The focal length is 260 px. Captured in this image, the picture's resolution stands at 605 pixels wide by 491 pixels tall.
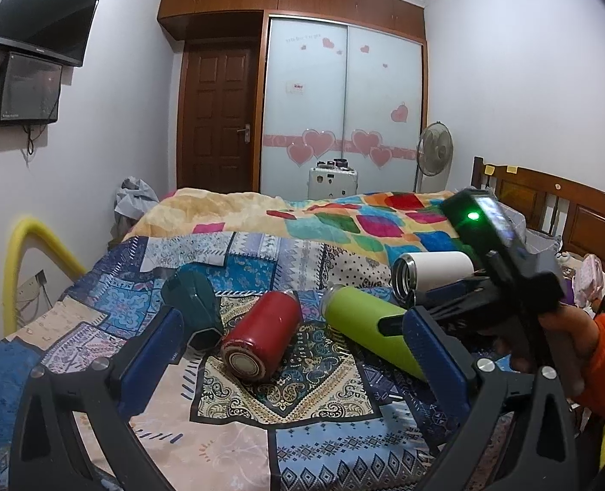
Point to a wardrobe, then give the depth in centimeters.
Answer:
(344, 98), 200.2 centimeters

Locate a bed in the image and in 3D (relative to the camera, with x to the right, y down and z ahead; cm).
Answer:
(79, 300), at (-50.8, 13.4, 43.2)

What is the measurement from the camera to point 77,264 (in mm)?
1024

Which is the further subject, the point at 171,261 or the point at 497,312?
the point at 171,261

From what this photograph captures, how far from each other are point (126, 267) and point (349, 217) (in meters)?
0.734

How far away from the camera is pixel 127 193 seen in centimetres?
147.5

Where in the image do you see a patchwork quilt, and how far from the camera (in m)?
(357, 223), 0.889 m

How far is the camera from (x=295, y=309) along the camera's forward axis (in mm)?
313

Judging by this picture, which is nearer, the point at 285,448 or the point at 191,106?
the point at 285,448

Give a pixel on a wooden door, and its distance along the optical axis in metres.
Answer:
(218, 107), 2.426 metres

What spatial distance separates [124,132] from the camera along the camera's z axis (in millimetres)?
1483

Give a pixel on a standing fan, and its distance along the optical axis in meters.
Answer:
(434, 150), 1.708 meters

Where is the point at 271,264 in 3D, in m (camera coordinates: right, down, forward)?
(-0.071, 0.045, 0.604)

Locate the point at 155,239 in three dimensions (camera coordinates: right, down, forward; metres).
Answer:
(-0.414, -0.013, 0.663)

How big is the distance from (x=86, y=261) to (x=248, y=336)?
1520mm

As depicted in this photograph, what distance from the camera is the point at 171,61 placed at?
2.054m

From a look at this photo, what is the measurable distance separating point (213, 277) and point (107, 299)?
10.70 inches

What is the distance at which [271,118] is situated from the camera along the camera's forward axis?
2.011 meters

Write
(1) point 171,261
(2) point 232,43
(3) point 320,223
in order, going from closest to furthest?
(1) point 171,261 → (3) point 320,223 → (2) point 232,43

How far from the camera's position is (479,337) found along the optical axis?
0.310 meters

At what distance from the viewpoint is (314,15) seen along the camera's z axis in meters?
1.640

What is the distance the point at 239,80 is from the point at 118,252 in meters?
2.477

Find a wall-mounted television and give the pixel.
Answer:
[40,13]
